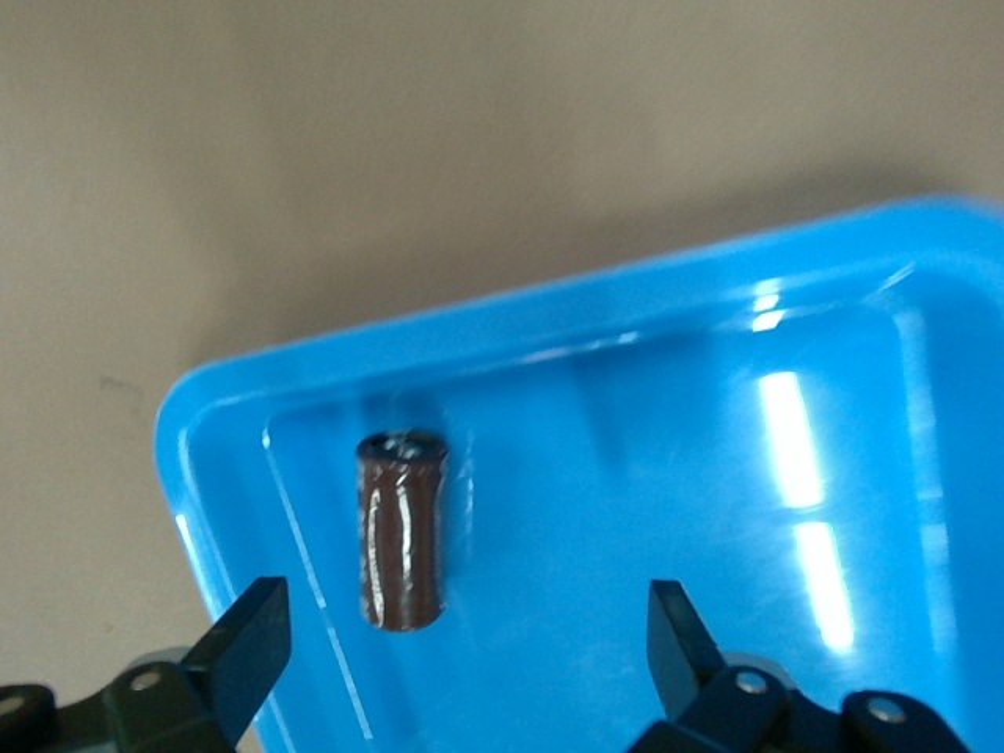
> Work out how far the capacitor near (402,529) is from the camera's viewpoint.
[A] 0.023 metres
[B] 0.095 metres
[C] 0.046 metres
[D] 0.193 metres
[D]
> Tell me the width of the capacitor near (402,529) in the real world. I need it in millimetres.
26 millimetres
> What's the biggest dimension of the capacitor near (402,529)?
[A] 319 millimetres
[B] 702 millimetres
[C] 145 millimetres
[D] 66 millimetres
[D]
